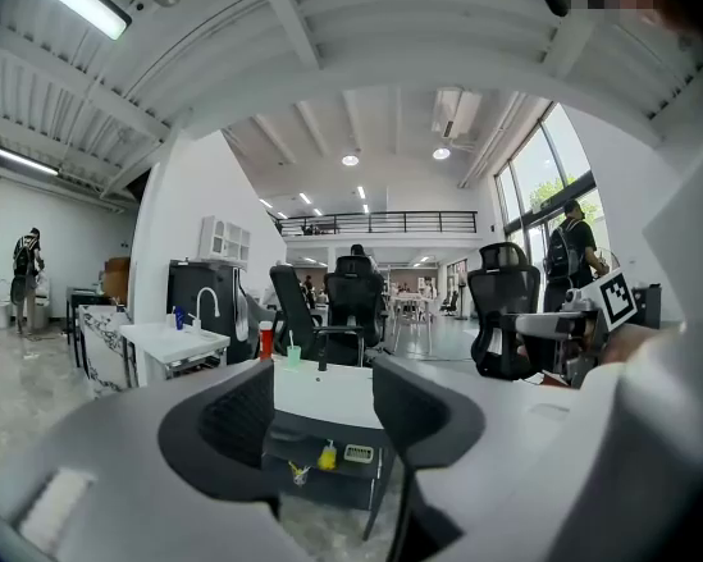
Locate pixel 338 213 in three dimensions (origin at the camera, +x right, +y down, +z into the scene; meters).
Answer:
(-0.480, -2.684, 7.334)

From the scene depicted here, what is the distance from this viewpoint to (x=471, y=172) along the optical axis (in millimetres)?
5604

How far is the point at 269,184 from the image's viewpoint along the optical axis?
7.302 m

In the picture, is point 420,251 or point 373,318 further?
point 420,251

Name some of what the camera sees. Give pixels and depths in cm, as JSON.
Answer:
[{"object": "red bottle", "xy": [266, 341], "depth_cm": 89.0}, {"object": "table", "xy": [323, 394], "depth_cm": 66.6}]

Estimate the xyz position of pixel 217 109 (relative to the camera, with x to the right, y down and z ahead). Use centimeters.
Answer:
(-115.4, -151.6, 108.3)

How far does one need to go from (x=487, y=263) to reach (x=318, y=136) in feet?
23.872

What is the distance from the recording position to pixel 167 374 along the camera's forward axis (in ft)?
2.203

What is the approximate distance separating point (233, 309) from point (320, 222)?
6.394 m

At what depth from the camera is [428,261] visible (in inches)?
305.86

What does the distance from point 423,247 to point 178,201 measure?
6855mm

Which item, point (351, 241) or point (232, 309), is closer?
point (232, 309)

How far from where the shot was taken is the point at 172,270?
1.361 m

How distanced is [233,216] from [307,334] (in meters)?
3.293

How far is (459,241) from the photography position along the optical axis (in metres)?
6.527

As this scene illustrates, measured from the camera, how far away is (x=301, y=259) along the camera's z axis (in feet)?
25.038

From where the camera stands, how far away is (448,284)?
292.58 inches
